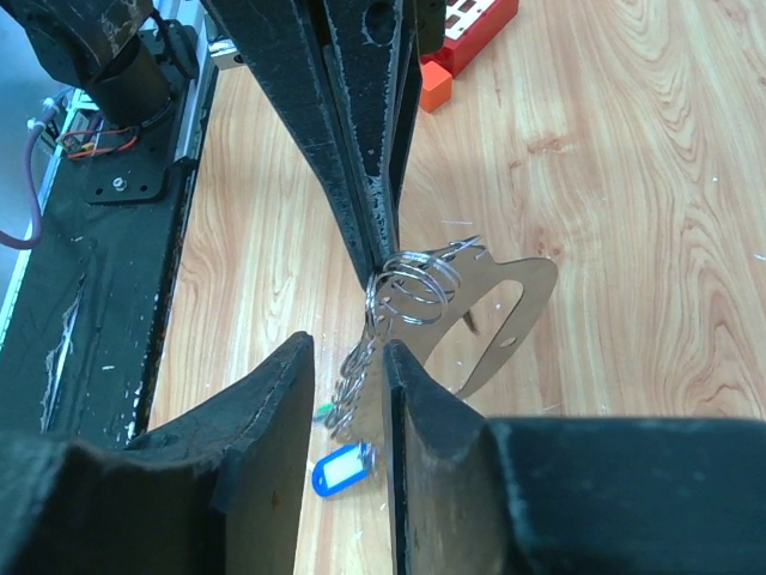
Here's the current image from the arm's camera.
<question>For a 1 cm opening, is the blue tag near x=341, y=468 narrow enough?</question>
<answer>no</answer>
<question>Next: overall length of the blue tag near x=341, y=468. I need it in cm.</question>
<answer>roughly 4.0 cm</answer>
